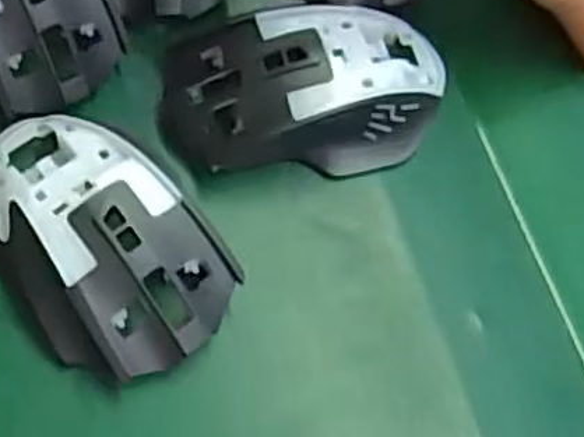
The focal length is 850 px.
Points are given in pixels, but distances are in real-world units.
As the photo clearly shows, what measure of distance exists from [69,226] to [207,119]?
0.252ft

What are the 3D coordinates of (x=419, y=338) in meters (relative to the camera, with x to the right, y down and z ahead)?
(0.049, 0.046, 0.339)

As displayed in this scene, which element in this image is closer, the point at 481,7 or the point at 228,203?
the point at 228,203

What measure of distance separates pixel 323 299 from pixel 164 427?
0.260 feet

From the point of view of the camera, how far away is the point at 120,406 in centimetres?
31.2

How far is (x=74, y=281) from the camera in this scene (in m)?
0.29

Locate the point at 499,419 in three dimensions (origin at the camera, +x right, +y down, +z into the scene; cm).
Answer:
(7.5, 7.4, 32.6)

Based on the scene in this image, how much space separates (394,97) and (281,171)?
5.4cm

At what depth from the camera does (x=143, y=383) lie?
317 mm

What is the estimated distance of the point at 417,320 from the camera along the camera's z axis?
1.124 ft

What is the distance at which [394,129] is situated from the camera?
0.36 m

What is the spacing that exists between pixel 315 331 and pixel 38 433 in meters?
0.11

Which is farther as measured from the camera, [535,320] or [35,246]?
[535,320]

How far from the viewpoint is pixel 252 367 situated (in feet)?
1.06

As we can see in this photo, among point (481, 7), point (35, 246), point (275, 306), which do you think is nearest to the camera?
point (35, 246)

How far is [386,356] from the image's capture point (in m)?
0.33

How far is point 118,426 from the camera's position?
30.8cm

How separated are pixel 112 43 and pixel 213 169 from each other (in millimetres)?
70

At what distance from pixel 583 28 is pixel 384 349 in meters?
0.16

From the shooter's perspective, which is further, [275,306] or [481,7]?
[481,7]

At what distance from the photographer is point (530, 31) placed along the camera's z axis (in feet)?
1.34

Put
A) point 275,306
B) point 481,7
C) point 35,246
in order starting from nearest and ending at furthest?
1. point 35,246
2. point 275,306
3. point 481,7

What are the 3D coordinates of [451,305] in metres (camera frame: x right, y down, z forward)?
(0.062, 0.034, 0.346)
